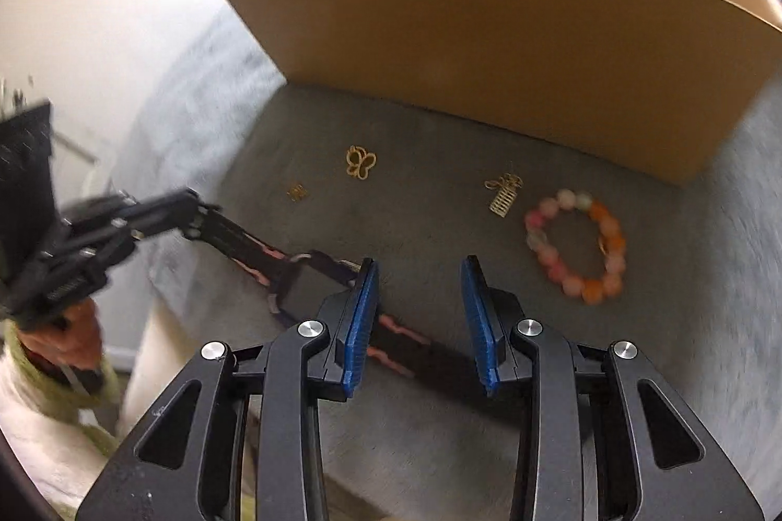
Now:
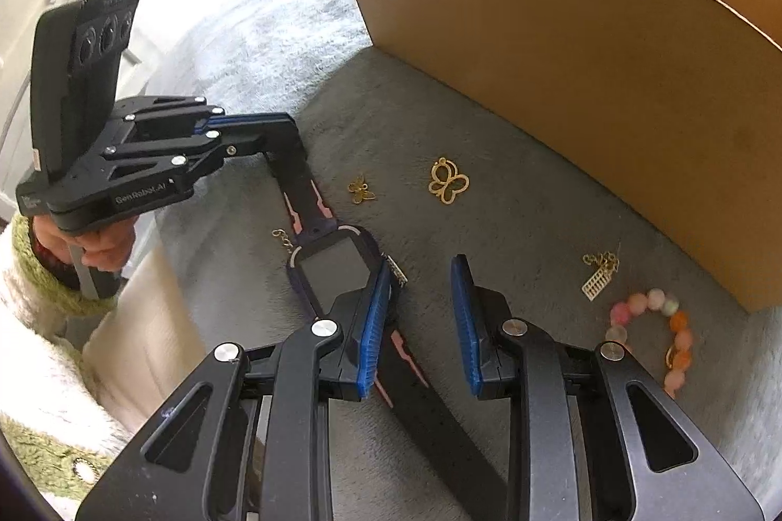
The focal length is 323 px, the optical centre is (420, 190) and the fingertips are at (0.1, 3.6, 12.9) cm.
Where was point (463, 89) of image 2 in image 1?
[361, 90]
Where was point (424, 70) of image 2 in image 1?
[329, 86]
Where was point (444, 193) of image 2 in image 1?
[359, 172]
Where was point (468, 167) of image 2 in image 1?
[374, 146]
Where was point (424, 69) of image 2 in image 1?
[329, 85]
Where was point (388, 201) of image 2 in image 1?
[318, 192]
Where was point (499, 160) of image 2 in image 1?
[398, 133]
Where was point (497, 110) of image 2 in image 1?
[390, 98]
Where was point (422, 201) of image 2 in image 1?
[344, 183]
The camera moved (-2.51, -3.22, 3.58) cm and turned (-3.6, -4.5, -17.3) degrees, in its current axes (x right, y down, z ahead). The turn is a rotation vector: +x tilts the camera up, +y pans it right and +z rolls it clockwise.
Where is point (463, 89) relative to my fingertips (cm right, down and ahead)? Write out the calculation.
Same point in image 1: (361, 90)
Lens distortion: too large to triangulate
Depth ~ 15.5 cm
Right of the camera ~ 2.1 cm
Down from the camera ~ -5.1 cm
From the fingertips = (right, down, depth) - fingertips = (2.1, -5.1, 15.5) - (0.1, 3.6, 12.9) = (2.0, -8.7, 2.6) cm
Between the fingers? no
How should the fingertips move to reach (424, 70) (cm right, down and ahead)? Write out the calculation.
Same point in image 1: (329, 86)
Lens distortion: too large to triangulate
Depth ~ 17.0 cm
Right of the camera ~ 0.2 cm
Down from the camera ~ -6.7 cm
From the fingertips = (right, down, depth) - fingertips = (0.2, -6.7, 17.0) - (0.1, 3.6, 12.9) = (0.1, -10.3, 4.1) cm
Between the fingers? no
